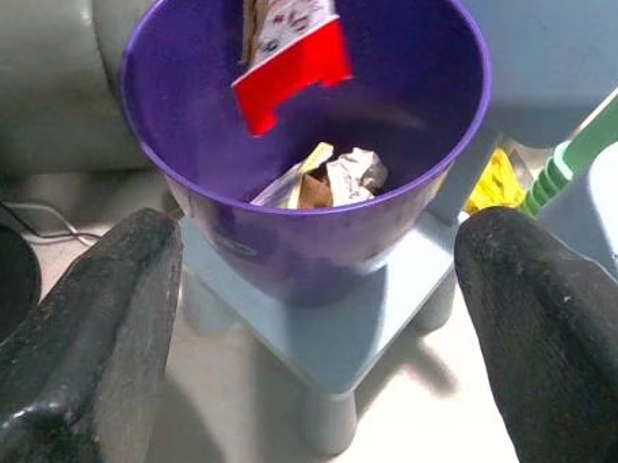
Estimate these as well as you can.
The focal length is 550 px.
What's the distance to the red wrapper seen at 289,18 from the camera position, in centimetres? 38.7 centimeters
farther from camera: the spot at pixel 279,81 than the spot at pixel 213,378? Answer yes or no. no
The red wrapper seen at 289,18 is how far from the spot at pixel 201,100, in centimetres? 17.4 centimeters
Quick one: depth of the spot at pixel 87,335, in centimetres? 6.2 centimeters
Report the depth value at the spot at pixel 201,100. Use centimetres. 53.2 centimeters
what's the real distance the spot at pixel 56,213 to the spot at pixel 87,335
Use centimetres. 103.0 centimeters
